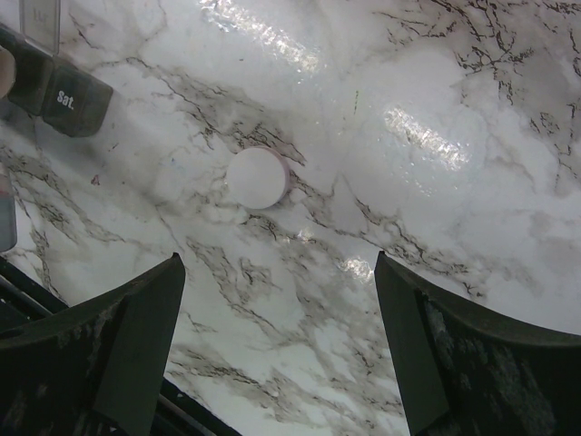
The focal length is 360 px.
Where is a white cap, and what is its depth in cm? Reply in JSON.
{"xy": [256, 178], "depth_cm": 22.3}
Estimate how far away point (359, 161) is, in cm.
22.0
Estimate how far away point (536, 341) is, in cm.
6.3
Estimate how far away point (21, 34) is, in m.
0.226
